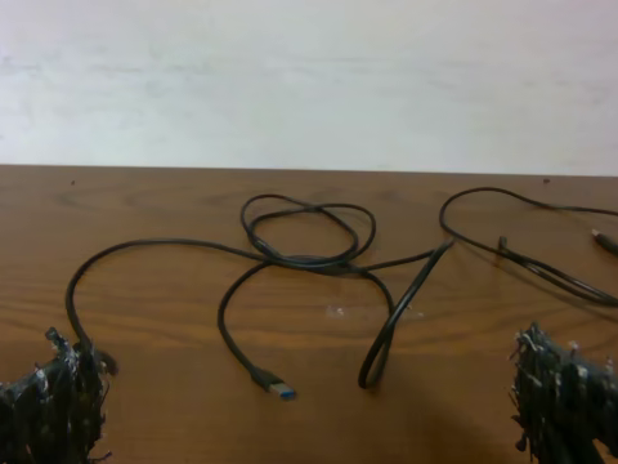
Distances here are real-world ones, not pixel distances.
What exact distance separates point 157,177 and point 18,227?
0.184 metres

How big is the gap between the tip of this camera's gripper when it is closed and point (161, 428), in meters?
0.210

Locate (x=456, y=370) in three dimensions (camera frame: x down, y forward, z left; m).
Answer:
(0.100, 0.305, -0.107)

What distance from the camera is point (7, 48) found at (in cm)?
53.1

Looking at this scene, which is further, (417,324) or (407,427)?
(417,324)

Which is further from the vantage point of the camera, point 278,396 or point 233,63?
point 233,63

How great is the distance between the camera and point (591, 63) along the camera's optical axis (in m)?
0.547

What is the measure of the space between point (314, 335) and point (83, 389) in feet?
0.851

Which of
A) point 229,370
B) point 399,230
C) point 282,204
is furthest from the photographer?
point 282,204

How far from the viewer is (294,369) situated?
0.999 feet

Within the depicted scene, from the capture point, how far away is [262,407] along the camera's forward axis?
0.276 metres

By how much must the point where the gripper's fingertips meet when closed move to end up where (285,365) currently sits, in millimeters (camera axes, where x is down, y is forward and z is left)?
(63, 212, 15)

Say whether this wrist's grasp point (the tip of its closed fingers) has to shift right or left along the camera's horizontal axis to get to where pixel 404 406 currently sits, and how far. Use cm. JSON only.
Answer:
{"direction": "right", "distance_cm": 6.6}

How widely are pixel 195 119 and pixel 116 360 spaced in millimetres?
373

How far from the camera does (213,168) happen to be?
618 mm

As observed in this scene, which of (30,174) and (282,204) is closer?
(282,204)

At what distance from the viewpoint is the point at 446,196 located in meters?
0.549

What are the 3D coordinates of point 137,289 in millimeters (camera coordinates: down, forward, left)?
(52, 378, 157)

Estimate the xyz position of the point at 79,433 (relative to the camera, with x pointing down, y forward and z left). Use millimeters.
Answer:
(40, 82, 46)

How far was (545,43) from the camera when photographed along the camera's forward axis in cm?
53.4

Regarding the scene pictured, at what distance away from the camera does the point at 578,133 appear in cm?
59.5

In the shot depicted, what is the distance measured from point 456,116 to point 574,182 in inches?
7.72

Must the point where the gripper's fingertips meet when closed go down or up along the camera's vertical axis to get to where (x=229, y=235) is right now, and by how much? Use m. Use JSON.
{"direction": "up", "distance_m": 0.031}

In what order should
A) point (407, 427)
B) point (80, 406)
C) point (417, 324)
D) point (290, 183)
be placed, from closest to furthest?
point (80, 406) < point (407, 427) < point (417, 324) < point (290, 183)

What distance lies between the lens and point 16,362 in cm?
30.4

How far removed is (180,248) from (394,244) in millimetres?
226

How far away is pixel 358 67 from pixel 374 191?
6.43 inches
